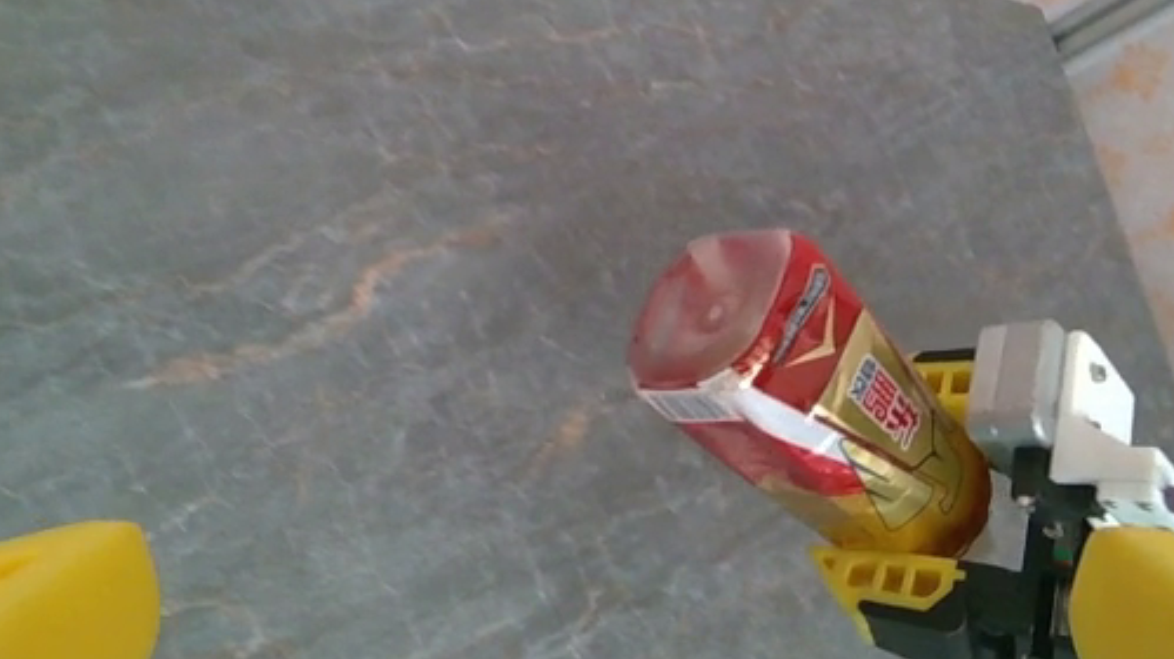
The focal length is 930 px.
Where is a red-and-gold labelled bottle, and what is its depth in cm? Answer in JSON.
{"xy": [756, 349], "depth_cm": 27.8}
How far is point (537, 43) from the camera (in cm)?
49.9
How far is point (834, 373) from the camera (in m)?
0.291
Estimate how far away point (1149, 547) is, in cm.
8.4
